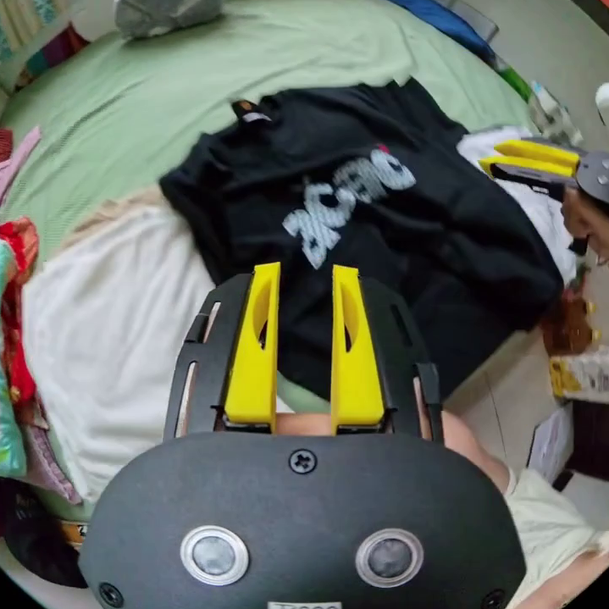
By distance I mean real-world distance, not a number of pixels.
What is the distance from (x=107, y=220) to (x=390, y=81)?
0.651 meters

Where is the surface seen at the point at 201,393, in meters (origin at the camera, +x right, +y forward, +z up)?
(-0.032, 0.069, -0.028)

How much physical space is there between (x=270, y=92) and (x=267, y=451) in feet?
1.876

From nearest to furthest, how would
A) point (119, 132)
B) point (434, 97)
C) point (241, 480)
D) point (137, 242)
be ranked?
point (241, 480) → point (137, 242) → point (119, 132) → point (434, 97)

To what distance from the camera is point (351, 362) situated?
79mm

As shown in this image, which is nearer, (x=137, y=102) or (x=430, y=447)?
(x=430, y=447)

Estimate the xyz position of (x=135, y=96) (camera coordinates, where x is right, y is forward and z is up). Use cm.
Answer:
(-41.7, 34.0, 48.4)

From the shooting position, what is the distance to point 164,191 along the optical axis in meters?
0.246

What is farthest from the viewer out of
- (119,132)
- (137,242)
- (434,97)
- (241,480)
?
(434,97)

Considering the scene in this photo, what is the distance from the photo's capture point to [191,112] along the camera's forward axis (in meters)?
0.344

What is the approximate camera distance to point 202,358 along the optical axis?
0.254 ft

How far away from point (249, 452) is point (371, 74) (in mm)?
716

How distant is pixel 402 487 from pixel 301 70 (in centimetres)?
68.0

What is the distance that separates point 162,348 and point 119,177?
35.0cm

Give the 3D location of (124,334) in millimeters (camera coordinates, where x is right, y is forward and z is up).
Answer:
(-193, 214, -36)

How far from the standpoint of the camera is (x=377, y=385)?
0.073m

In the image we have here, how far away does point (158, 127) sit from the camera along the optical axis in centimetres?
33.5

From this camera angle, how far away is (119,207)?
24.0cm

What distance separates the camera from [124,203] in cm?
24.4

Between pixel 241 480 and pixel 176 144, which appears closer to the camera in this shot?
pixel 241 480

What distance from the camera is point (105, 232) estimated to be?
0.728 feet

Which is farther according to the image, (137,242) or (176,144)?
(176,144)

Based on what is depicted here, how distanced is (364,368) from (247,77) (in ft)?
2.026
